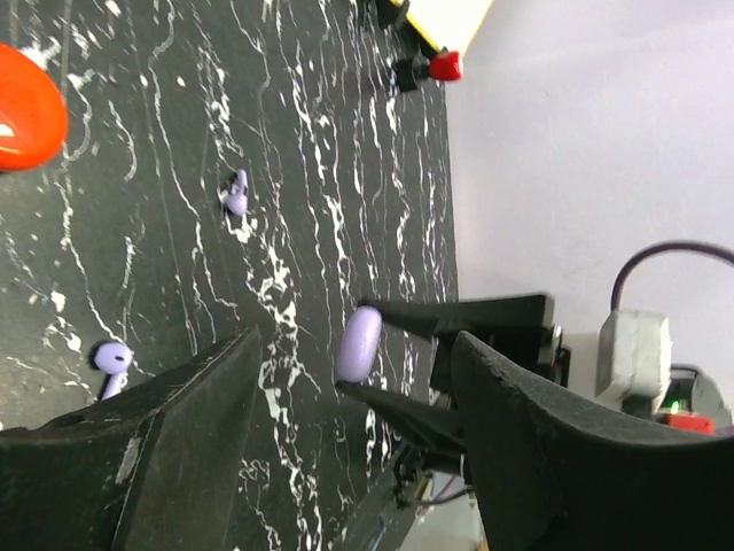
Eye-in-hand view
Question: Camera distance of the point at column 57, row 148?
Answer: ~19.2 centimeters

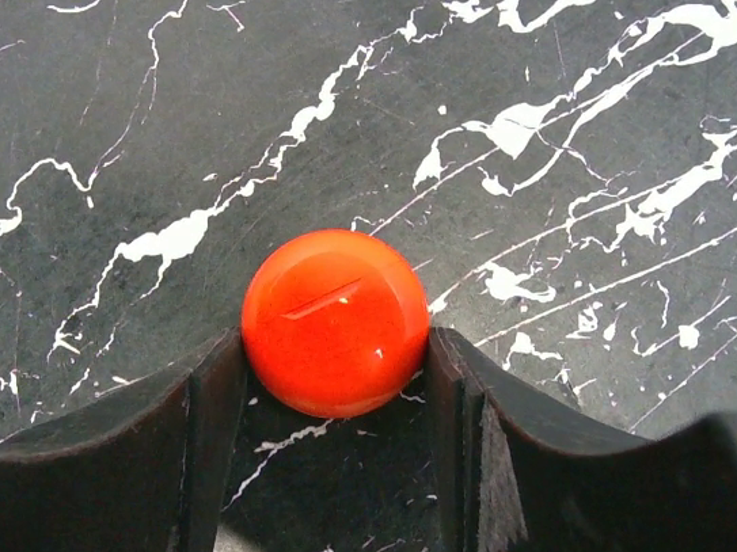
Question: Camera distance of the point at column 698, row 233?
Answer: ~16.0 centimeters

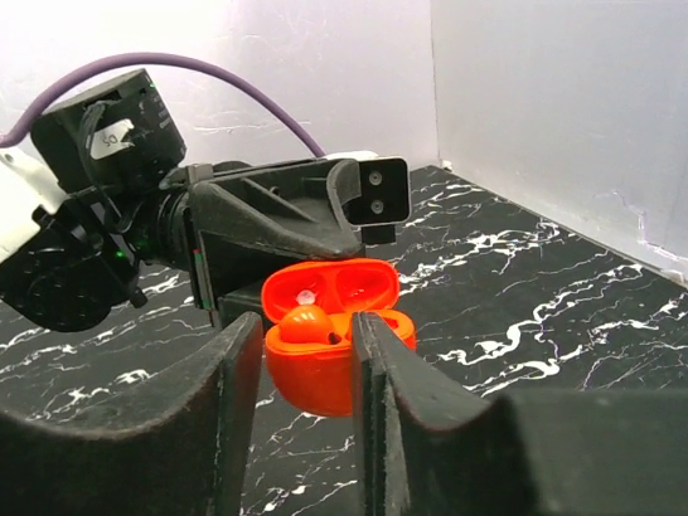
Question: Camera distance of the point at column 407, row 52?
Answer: ~74.3 centimeters

